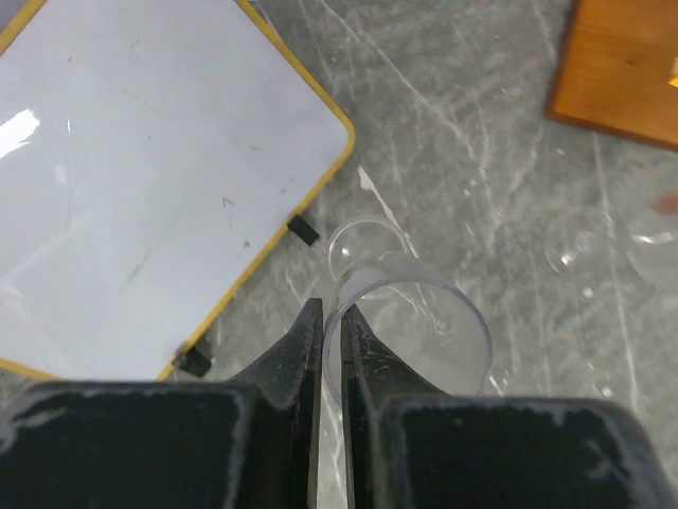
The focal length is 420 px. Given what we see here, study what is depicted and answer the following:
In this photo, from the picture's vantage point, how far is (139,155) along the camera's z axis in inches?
10.84

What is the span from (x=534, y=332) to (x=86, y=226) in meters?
0.374

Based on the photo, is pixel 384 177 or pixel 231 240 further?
pixel 384 177

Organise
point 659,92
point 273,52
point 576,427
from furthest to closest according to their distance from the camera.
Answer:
point 659,92 > point 273,52 > point 576,427

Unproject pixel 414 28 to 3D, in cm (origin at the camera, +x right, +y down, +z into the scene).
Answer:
(6.8, -20.4, 36.7)

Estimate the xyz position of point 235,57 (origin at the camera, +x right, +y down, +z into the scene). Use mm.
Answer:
(-69, -135, 280)

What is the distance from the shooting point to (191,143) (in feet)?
0.945

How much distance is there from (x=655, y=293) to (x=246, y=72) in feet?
1.315

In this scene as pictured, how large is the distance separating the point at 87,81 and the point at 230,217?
0.126 metres

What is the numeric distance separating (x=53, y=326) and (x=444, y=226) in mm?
318

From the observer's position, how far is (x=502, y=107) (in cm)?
37.0

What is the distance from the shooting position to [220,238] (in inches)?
12.75

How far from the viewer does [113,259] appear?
0.961 feet

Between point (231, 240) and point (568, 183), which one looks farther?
point (568, 183)

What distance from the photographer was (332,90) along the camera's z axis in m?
0.368

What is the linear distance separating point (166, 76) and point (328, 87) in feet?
0.487

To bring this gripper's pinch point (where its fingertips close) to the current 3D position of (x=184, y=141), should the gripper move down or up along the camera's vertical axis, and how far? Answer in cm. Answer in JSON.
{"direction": "up", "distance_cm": 9.9}

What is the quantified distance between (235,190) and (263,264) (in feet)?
0.267

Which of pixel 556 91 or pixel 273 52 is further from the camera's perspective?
pixel 556 91

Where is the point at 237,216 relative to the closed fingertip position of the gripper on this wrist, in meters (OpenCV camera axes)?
(-0.079, -0.050, 0.175)

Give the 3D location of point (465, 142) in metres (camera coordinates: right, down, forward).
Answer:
(0.114, -0.103, 0.371)

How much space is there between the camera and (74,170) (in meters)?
0.261

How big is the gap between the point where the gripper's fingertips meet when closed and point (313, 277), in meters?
0.225

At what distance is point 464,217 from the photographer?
1.223 ft

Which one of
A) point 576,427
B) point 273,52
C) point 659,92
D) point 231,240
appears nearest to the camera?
point 576,427

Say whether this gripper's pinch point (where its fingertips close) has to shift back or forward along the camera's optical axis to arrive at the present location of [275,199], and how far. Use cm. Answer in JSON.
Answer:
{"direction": "forward", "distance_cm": 18.4}

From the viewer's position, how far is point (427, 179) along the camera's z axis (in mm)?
371
